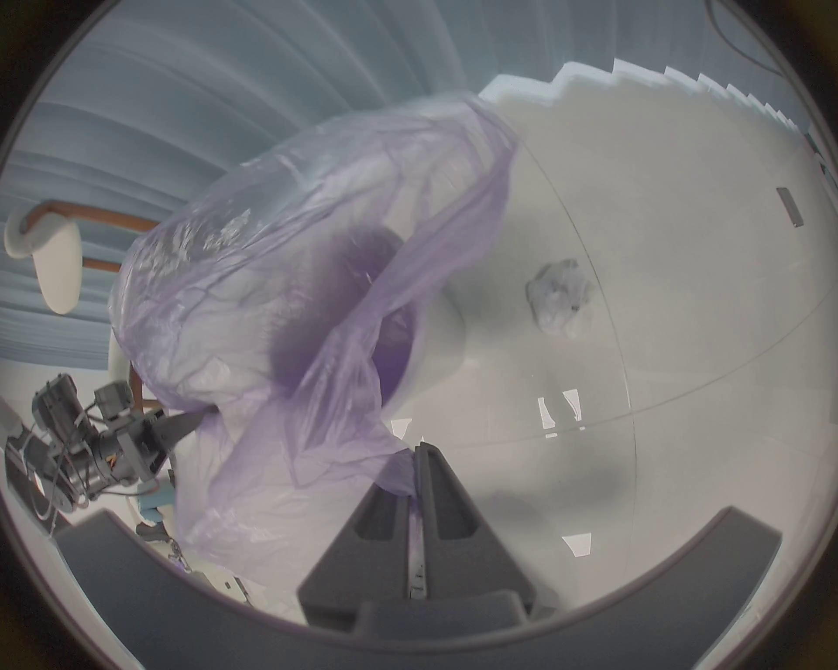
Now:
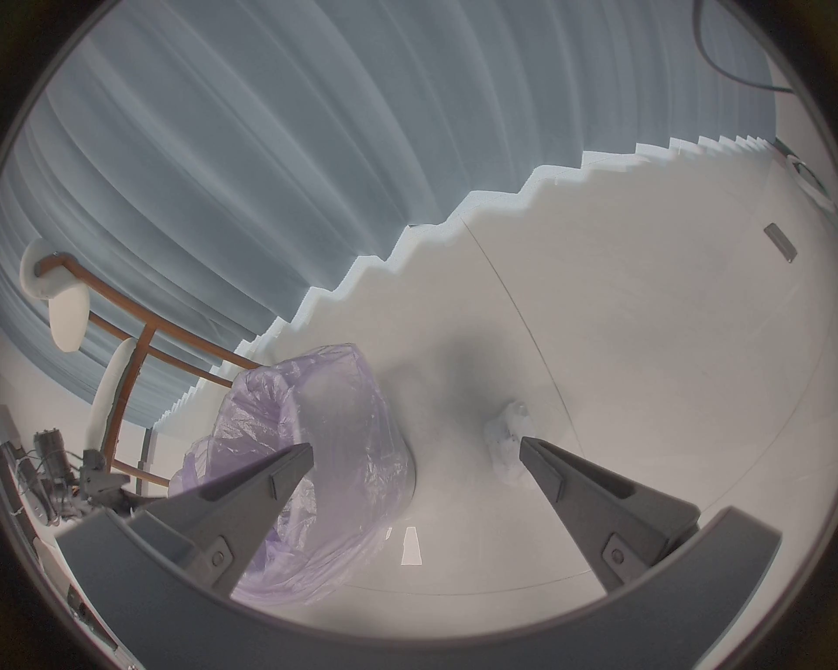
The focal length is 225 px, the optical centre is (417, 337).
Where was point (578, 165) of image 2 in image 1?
[609, 70]
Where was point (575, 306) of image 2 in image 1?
[605, 192]
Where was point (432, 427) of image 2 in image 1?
[477, 289]
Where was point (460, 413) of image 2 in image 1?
[503, 276]
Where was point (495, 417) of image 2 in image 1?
[535, 278]
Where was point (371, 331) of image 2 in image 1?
[401, 207]
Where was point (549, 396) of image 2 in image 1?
[582, 263]
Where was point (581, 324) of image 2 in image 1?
[609, 207]
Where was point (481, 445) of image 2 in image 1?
[524, 303]
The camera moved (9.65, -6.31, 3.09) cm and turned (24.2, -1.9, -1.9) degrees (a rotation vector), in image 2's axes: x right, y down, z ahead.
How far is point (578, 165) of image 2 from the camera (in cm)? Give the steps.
Match in image 1: (609, 70)
Lens distortion: too large to triangulate
Estimated depth ≈ 43.1 cm
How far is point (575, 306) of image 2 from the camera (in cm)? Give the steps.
Match in image 1: (605, 192)
Lens distortion: too large to triangulate
Estimated depth ≈ 33.8 cm
